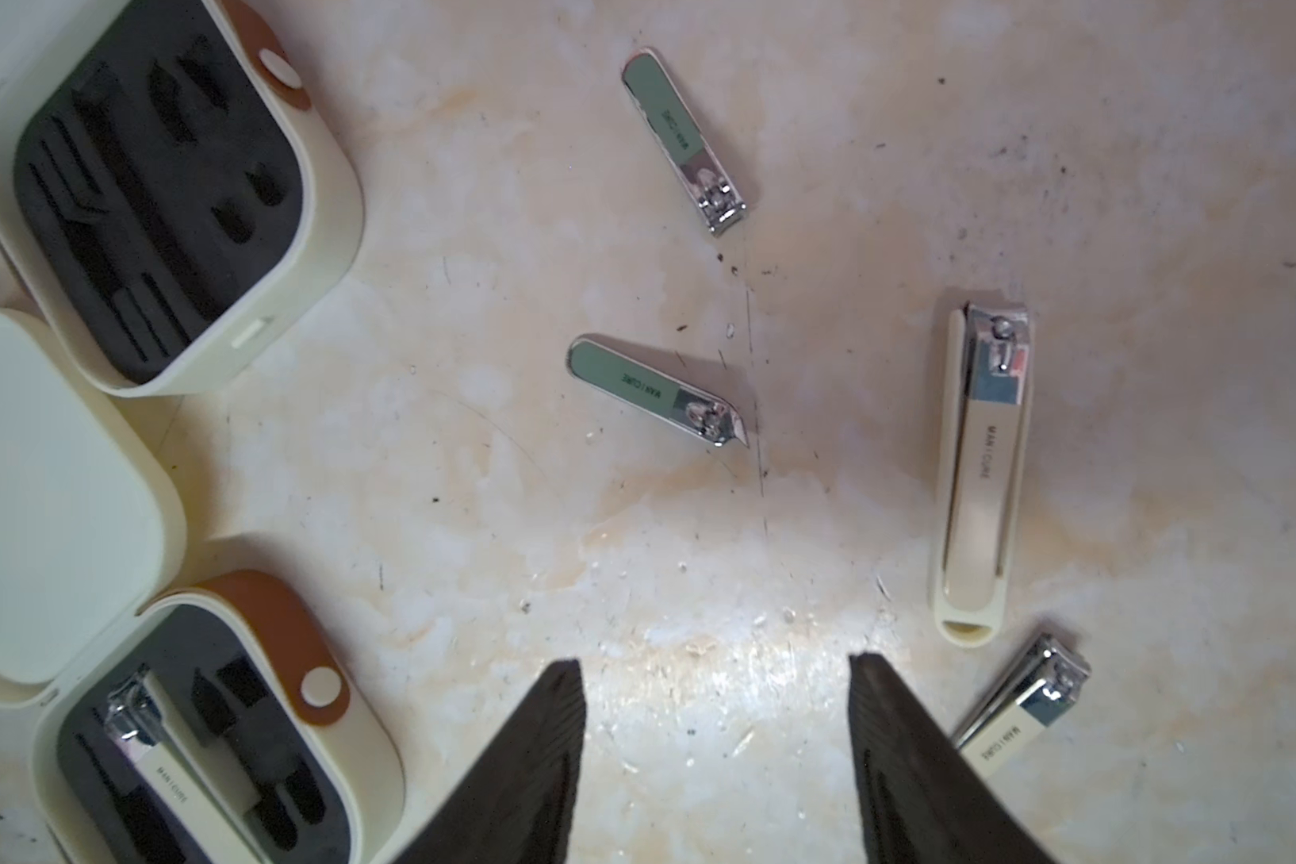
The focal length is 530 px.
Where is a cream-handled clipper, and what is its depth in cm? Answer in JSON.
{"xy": [987, 377], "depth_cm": 14.3}
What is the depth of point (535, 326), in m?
0.175
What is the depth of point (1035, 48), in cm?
15.1
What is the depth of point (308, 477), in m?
0.188
